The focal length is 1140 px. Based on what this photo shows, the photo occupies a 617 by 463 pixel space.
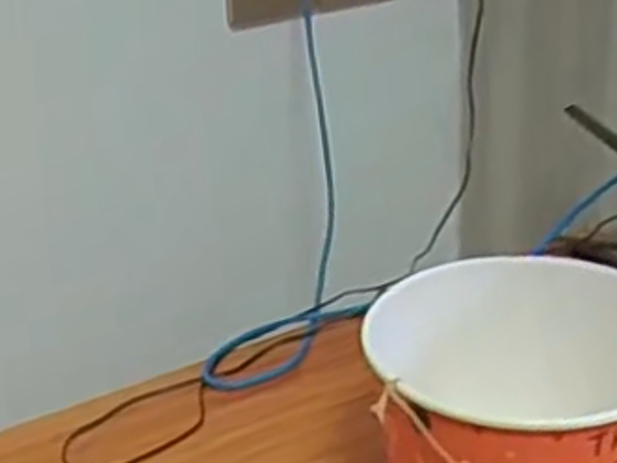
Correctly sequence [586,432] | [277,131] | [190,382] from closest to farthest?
[586,432] → [190,382] → [277,131]

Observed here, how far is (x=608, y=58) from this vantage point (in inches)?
36.97

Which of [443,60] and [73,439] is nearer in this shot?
[73,439]

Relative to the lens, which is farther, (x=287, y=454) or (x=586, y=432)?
(x=287, y=454)

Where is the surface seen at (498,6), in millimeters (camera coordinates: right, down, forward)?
(167, -198, 1031)

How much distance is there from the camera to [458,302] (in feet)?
2.044

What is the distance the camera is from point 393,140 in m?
1.025

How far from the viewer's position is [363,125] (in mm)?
1028

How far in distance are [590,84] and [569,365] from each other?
39.7 cm

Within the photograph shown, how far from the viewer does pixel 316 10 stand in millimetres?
1007

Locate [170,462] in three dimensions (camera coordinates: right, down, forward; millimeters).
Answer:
(-89, 148, 726)

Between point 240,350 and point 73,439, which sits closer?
point 73,439

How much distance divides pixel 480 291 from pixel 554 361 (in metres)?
0.057

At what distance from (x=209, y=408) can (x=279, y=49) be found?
0.371 m

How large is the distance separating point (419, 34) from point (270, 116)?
5.89 inches

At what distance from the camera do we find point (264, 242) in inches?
41.28

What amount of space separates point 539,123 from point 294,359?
1.206 feet

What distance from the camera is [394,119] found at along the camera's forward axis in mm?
1026

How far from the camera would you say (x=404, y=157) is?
40.31 inches

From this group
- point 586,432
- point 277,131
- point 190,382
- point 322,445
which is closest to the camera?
point 586,432

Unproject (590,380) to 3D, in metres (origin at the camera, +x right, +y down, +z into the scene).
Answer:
(0.152, 0.081, 0.631)

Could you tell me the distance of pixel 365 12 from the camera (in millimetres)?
1027

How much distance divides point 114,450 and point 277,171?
37.1 centimetres
